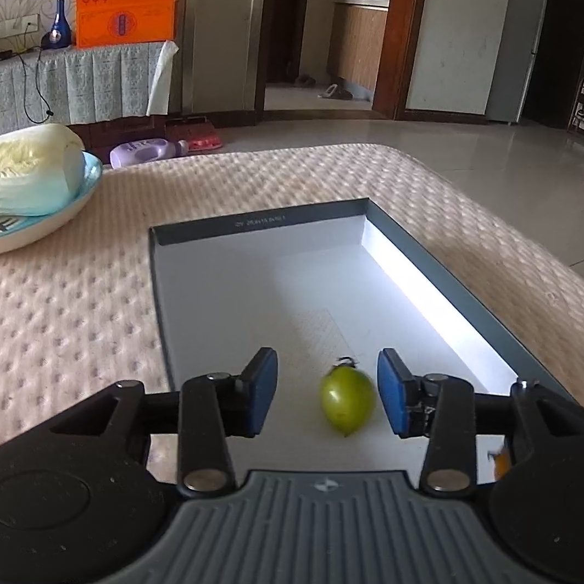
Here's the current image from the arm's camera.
Input: Before I do anything, I need to know how wide the green tomato is.
Output: 28mm
Input: Between the napa cabbage and the green tomato, which is nearer the lens?
[a] the green tomato
[b] the napa cabbage
Output: [a]
Input: distance from camera to the open grey box?
[a] 294mm
[b] 451mm
Output: [a]
